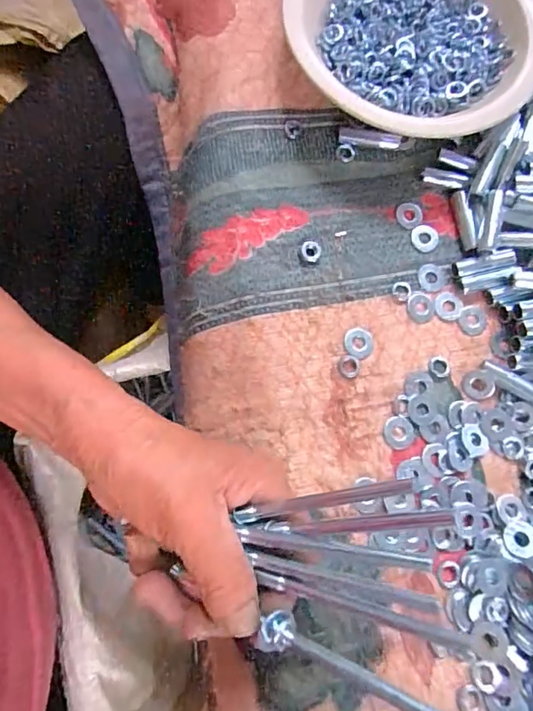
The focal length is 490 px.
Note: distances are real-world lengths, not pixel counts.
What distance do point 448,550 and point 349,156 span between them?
0.830 ft

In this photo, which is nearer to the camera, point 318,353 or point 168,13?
point 318,353

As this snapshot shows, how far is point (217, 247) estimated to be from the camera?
308 millimetres

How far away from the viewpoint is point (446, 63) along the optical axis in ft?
0.970

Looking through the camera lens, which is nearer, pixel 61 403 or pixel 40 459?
pixel 61 403

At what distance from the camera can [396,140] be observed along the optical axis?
31.6cm

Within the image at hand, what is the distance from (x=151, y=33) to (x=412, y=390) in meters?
0.313

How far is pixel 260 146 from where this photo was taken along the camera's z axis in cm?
31.1

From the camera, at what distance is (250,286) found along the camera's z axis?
12.00 inches

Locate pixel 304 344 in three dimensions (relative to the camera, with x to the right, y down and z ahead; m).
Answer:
(0.024, -0.007, 0.299)

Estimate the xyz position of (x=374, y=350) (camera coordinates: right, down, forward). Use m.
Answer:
(0.068, -0.004, 0.305)

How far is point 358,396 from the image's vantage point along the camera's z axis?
0.300 meters

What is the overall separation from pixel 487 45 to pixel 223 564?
0.349 metres

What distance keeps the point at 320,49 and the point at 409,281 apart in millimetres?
163

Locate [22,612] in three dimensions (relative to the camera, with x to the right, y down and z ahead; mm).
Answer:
(-142, 148, 310)

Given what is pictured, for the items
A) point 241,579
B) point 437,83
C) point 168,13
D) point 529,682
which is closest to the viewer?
point 241,579

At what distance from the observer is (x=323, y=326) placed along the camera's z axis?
0.304 m

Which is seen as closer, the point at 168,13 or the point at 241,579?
the point at 241,579

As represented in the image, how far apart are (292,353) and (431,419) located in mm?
94

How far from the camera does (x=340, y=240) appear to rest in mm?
316

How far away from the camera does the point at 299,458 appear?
11.31 inches

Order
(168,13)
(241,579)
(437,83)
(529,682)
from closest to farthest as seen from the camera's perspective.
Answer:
(241,579)
(529,682)
(437,83)
(168,13)

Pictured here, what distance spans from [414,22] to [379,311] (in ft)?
0.666
